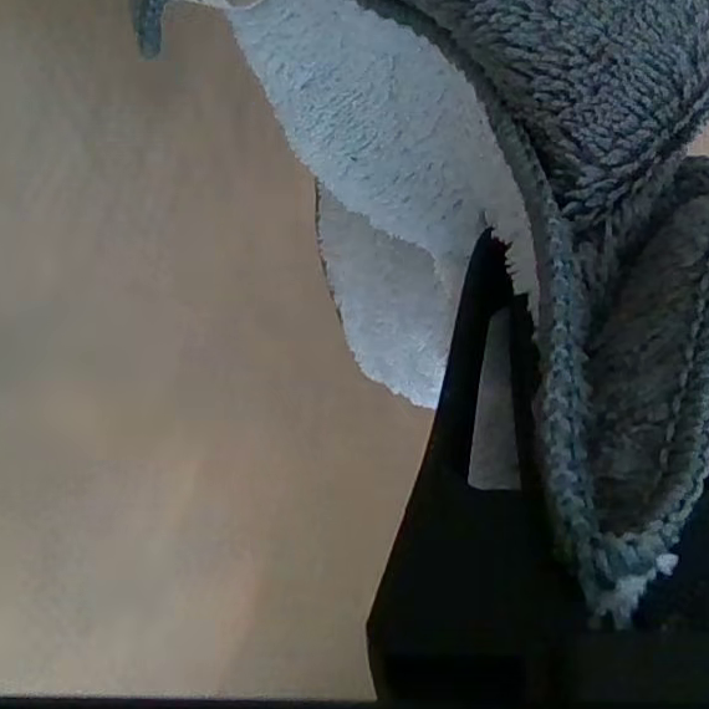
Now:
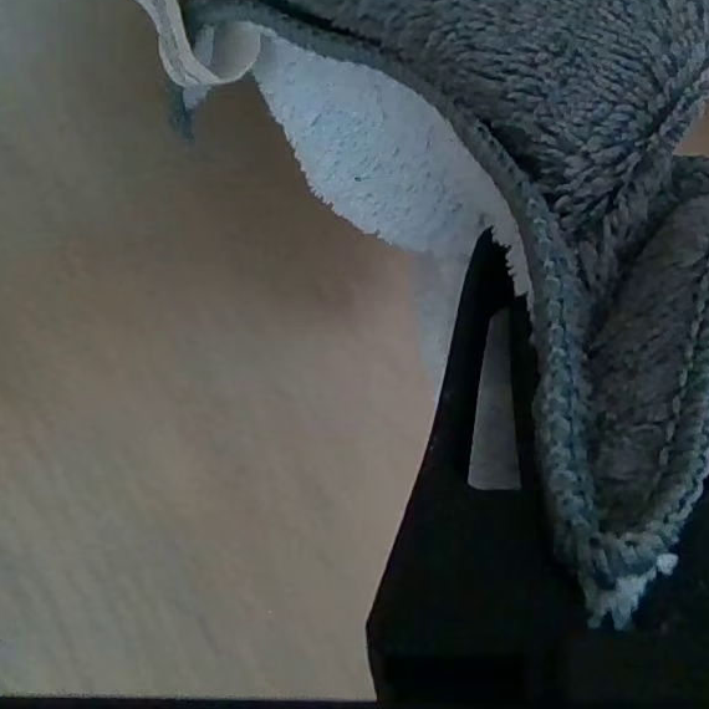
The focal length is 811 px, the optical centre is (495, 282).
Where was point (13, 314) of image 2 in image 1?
out of view
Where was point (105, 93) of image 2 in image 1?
out of view
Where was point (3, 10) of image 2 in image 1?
out of view
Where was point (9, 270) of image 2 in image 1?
out of view
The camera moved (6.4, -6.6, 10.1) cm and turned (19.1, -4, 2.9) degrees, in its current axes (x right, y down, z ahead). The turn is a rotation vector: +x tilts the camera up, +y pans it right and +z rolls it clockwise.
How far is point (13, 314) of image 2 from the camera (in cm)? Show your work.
Same point in image 1: out of view, so can't triangulate
Depth: about 21.0 cm
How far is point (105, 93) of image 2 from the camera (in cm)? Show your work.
Same point in image 1: out of view, so can't triangulate
Depth: about 21.4 cm
